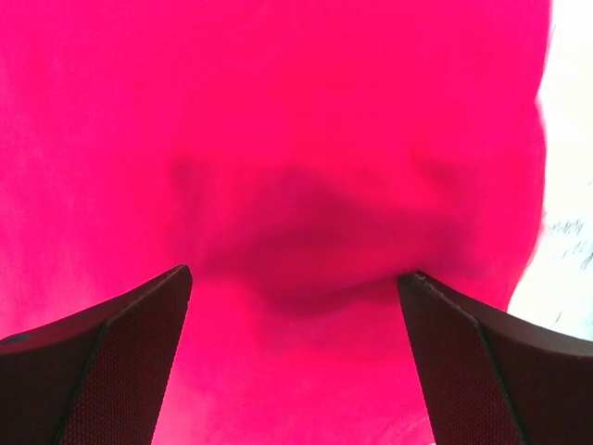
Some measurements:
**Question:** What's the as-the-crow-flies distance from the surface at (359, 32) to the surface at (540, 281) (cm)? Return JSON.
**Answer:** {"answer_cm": 11.9}

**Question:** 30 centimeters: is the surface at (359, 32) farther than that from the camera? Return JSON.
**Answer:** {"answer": false}

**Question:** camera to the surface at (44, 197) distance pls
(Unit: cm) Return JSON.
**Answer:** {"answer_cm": 15.0}

